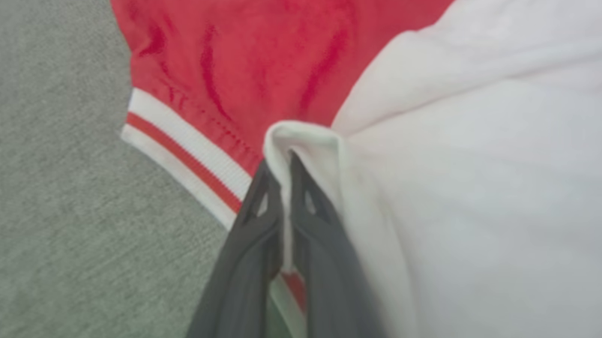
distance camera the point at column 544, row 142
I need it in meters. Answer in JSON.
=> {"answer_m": 0.094}
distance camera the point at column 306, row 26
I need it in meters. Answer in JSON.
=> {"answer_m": 0.112}
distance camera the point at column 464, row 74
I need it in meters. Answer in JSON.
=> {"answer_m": 0.104}
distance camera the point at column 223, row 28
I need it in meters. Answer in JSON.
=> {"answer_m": 0.115}
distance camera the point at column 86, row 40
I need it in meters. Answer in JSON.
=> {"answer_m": 0.143}
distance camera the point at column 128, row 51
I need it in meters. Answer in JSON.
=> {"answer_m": 0.134}
